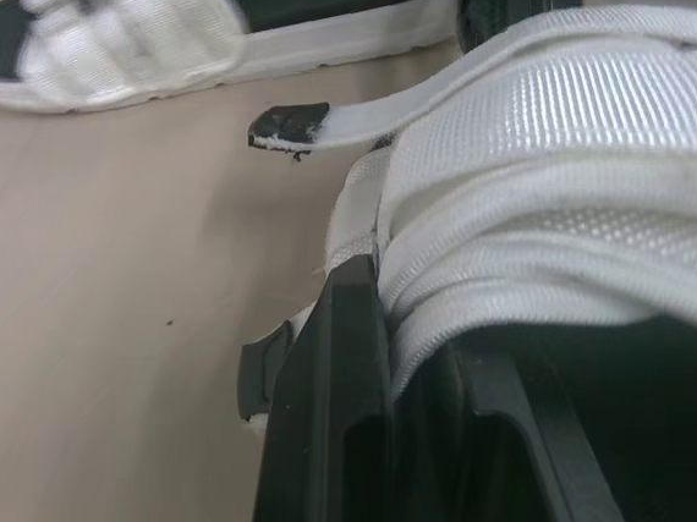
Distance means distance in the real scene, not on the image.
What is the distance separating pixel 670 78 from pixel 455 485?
0.201 ft

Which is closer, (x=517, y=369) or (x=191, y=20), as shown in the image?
(x=517, y=369)

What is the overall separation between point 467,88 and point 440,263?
3.4cm

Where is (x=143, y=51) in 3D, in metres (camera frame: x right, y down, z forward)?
(-0.089, -0.091, 0.209)

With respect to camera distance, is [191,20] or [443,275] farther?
[191,20]

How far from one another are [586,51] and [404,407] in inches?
2.35

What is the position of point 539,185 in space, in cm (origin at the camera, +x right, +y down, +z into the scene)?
(2.4, -0.9, 6.0)

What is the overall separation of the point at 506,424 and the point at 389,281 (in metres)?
0.025

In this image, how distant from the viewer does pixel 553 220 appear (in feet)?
0.201

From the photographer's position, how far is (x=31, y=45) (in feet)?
0.701

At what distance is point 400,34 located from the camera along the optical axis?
8.29 inches

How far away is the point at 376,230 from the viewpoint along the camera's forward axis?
0.089m

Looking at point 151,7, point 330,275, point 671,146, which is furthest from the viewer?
point 151,7

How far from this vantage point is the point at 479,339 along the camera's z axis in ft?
0.205

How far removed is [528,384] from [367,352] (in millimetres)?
20

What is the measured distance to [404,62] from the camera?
0.738ft

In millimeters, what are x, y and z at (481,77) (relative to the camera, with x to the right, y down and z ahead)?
(22, -31, 81)

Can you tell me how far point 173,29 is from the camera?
20.4cm

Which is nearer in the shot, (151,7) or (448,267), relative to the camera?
(448,267)

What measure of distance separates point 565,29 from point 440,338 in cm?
5.4

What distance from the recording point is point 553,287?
0.060m

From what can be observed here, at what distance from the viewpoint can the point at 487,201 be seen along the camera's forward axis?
6.2cm

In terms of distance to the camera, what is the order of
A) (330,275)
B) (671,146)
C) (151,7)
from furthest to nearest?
1. (151,7)
2. (330,275)
3. (671,146)
